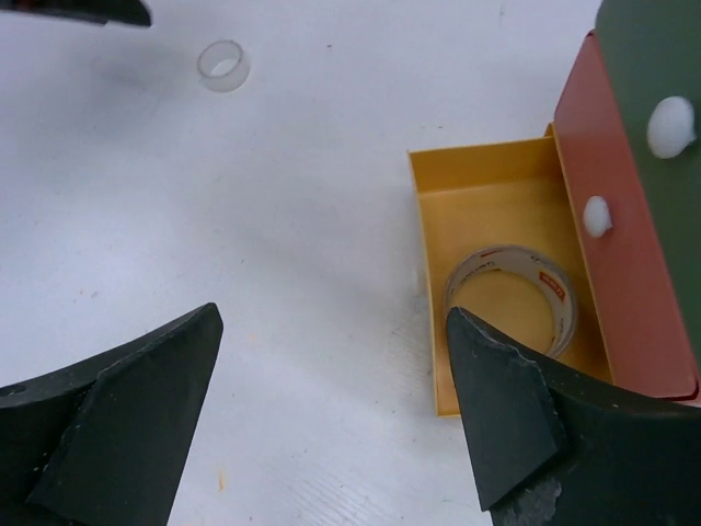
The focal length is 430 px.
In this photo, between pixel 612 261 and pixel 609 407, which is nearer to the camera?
pixel 609 407

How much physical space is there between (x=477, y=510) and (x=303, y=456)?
0.123 metres

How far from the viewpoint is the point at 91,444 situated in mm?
77

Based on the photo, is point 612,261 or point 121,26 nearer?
point 612,261

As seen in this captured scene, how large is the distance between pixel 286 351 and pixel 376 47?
0.310m

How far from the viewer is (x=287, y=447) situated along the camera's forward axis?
1.025 feet

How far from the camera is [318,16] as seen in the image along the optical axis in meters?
0.454

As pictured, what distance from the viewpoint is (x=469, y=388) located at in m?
0.126

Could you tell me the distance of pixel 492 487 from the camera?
0.106m

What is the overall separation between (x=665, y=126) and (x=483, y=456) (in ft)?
0.437

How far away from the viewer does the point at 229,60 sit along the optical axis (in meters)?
0.450

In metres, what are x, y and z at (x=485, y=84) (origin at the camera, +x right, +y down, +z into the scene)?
(0.125, -0.171, 0.394)

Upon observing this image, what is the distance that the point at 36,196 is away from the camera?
0.427m

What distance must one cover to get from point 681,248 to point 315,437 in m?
0.250

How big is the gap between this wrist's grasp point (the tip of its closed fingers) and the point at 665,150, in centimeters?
13.6

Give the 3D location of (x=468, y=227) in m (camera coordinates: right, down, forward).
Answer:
(0.095, -0.034, 0.348)

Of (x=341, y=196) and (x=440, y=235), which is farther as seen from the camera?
(x=341, y=196)

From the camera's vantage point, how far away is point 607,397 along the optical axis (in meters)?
0.075

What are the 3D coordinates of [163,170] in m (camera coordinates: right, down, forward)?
(-0.182, -0.096, 0.415)

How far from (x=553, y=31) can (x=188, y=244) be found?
396mm

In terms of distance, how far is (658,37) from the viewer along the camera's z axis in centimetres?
16.6

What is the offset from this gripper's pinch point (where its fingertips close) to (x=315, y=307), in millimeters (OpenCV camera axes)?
(-22, 14, 196)

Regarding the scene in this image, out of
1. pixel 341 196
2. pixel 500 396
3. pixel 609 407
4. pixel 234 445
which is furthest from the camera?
pixel 341 196

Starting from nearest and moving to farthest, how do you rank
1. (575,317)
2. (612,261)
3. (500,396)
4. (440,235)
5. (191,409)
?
1. (500,396)
2. (191,409)
3. (612,261)
4. (575,317)
5. (440,235)

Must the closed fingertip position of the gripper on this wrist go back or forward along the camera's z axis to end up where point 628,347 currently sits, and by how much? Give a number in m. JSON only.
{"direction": "forward", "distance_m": 0.059}

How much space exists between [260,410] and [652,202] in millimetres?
279

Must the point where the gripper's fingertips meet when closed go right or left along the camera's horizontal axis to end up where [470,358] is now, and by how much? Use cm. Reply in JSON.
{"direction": "right", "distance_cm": 4.1}
